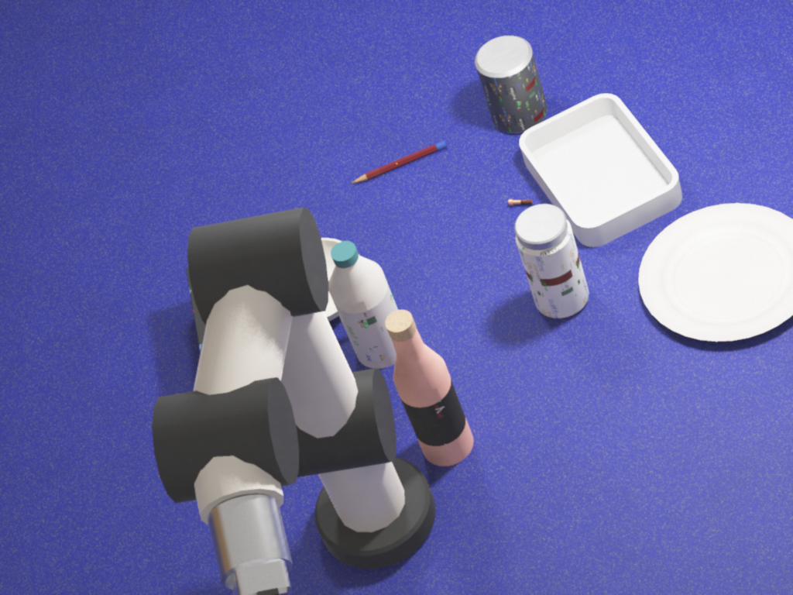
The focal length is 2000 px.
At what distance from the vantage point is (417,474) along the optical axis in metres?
2.232

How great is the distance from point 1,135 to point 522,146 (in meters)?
0.787

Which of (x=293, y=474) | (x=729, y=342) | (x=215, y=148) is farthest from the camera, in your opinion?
(x=215, y=148)

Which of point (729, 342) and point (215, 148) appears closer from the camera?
point (729, 342)

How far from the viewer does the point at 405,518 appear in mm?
2198

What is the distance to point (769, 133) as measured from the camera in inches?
97.24

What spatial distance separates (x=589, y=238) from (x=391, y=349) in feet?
0.913

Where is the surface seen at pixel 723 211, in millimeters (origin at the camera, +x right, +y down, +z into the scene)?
(392, -103, 2392)

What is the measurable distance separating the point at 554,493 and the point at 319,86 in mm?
776

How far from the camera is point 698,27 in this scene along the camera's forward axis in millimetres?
2618

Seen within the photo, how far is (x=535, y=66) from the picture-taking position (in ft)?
8.287

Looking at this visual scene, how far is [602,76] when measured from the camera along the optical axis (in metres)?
2.606

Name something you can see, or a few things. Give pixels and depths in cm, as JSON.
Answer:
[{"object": "jar", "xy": [551, 261], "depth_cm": 228.2}, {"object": "bottle", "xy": [362, 304], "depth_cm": 229.8}]

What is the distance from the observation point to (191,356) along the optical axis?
247.5 cm

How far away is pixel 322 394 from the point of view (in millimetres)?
2009

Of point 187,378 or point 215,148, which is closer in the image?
point 187,378

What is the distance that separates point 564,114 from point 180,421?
0.894 m

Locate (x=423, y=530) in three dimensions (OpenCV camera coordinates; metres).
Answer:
(0.029, 0.257, 2.200)
